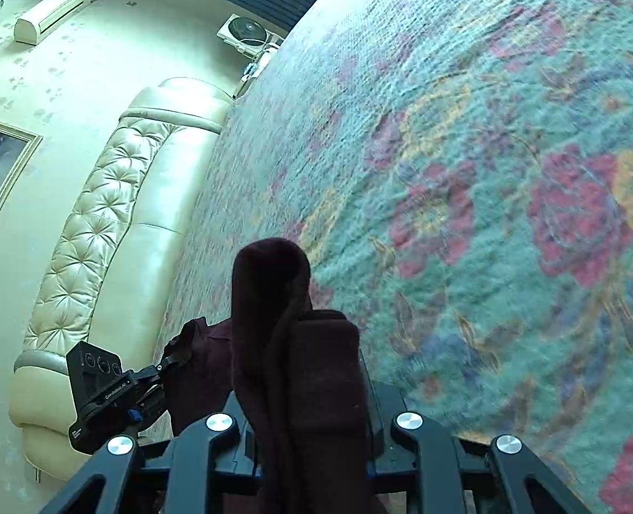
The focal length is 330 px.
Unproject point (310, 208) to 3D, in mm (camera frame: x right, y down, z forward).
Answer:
(-7, -57, 389)

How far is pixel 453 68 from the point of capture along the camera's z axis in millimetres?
243

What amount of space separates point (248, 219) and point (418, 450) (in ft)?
1.901

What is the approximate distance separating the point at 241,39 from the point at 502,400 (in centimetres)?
276.9

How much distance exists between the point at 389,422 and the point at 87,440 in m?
0.320

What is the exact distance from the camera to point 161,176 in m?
1.353

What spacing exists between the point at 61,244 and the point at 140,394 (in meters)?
1.243

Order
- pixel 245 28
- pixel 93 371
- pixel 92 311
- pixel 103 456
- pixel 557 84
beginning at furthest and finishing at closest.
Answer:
pixel 245 28 > pixel 92 311 > pixel 93 371 > pixel 557 84 > pixel 103 456

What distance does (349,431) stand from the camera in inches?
2.78

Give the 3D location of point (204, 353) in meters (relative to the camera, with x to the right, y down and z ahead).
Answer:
(-0.108, 0.092, 0.300)

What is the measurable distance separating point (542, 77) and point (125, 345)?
125.4 cm

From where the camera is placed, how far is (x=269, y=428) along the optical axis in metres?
0.074

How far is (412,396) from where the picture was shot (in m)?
0.177

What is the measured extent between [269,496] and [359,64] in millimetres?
509

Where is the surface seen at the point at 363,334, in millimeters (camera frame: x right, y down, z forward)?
(34, 56, 235)

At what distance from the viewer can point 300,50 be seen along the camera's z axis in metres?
0.863

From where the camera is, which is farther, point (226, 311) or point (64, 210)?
point (64, 210)

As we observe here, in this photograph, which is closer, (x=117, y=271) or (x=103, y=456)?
(x=103, y=456)

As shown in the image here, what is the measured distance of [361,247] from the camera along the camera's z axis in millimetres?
275

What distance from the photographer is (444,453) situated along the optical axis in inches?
2.41

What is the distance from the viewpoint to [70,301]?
3.269 ft

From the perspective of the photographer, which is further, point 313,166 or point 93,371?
point 313,166

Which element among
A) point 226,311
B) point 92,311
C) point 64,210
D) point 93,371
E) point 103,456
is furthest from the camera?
point 64,210
